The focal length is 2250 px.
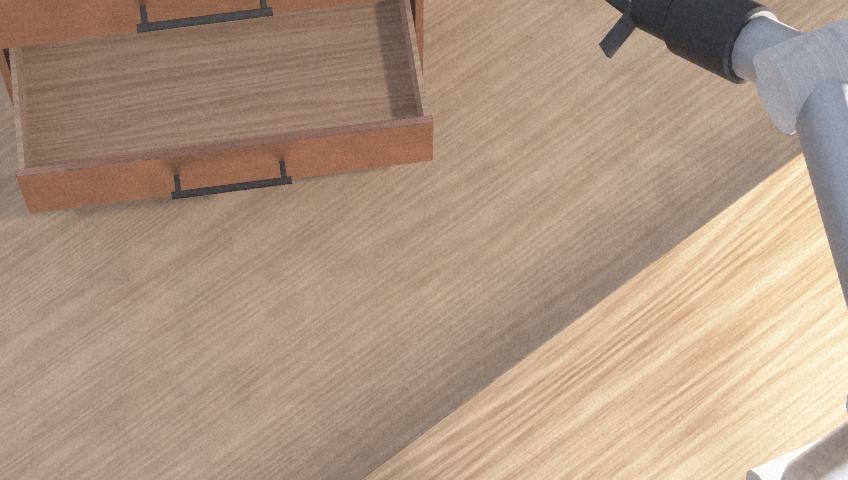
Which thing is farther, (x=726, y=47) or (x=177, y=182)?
(x=177, y=182)

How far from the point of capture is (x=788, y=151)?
3377 mm

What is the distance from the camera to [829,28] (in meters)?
1.874

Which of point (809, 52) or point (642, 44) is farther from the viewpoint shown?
point (642, 44)

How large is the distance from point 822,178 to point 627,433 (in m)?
0.526

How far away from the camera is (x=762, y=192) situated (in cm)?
237.5

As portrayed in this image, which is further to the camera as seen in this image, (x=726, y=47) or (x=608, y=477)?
(x=608, y=477)

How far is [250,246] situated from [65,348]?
30.7 centimetres

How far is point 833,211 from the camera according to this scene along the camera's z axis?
70.57 inches

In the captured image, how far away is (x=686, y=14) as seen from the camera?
6.362 ft

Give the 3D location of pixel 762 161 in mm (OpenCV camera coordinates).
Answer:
(507, -118, 3370)

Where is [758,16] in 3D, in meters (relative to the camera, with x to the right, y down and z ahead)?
(0.285, -0.190, 1.918)

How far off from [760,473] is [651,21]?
0.418m

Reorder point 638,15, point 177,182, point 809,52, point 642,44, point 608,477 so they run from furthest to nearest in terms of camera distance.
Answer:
point 642,44 → point 177,182 → point 608,477 → point 638,15 → point 809,52

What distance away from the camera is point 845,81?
185.4 centimetres

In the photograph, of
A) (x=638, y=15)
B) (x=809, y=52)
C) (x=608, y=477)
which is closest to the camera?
(x=809, y=52)

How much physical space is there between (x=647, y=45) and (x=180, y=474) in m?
0.973

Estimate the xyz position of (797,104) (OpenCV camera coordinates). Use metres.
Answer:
(0.307, -0.111, 1.849)

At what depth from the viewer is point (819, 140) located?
1.825 metres

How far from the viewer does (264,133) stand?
10.556 ft

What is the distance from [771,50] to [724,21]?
63 millimetres

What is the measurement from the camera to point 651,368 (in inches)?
90.21

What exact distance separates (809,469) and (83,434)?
1.505m
